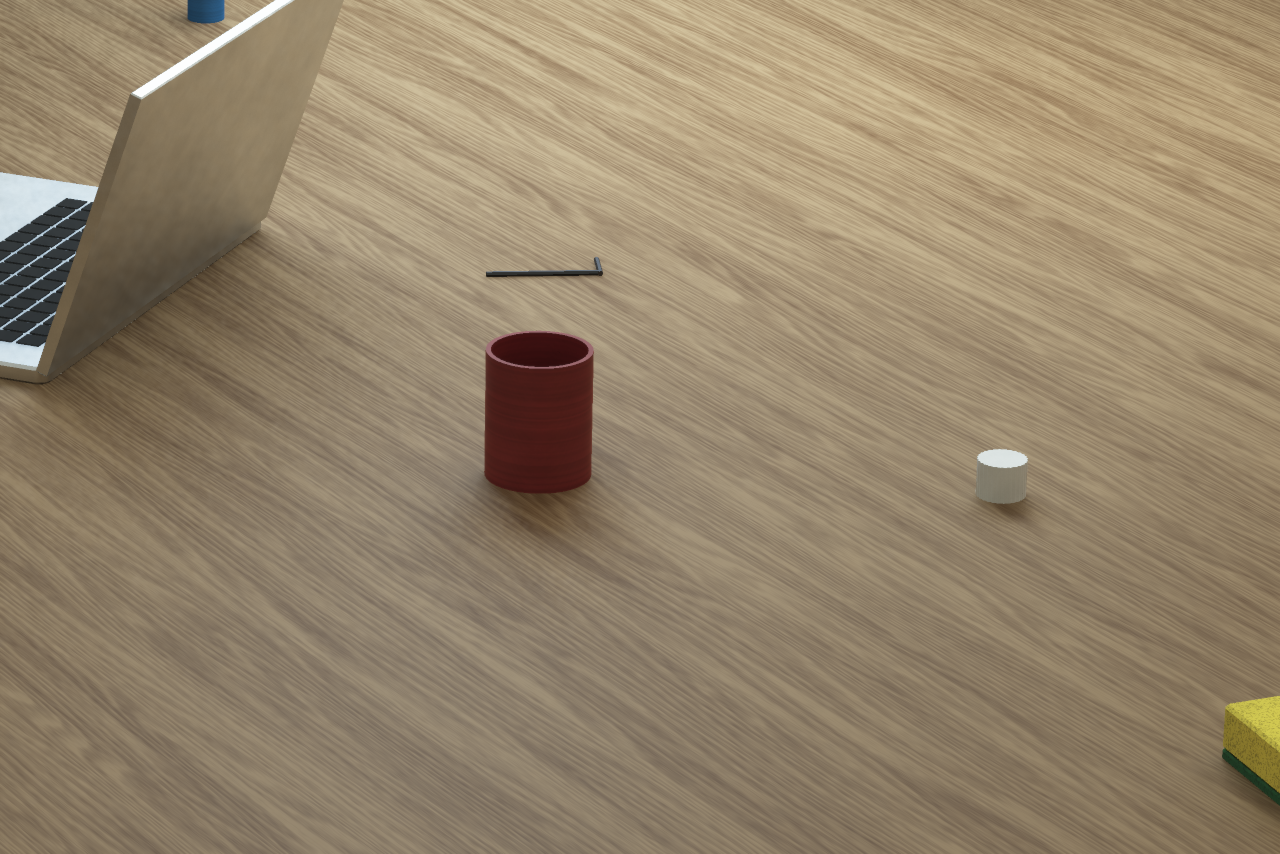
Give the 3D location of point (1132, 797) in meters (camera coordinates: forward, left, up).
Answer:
(3.013, -0.263, -0.198)

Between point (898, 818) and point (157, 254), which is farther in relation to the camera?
point (157, 254)

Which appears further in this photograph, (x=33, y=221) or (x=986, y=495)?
(x=33, y=221)

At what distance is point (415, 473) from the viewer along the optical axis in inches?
134.73

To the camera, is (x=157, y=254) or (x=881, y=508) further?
(x=157, y=254)

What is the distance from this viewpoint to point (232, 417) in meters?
3.502

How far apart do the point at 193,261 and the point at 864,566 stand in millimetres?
626

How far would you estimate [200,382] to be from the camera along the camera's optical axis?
3557 mm

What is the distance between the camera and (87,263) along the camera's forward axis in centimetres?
350.6

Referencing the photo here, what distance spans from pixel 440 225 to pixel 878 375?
15.55 inches

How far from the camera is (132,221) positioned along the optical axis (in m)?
3.551

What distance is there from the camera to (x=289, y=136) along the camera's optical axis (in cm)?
378.7

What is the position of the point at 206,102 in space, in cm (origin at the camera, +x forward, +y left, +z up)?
(357.6, 27.5, 20.6)

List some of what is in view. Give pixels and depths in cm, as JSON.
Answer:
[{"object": "mug", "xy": [538, 412], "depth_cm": 337.7}, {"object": "laptop", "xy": [157, 191], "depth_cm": 357.0}]

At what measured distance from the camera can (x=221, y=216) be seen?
372.9cm

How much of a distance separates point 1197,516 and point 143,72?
1079 millimetres

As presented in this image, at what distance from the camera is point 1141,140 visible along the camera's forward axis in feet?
13.280

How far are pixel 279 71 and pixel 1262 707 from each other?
0.944m
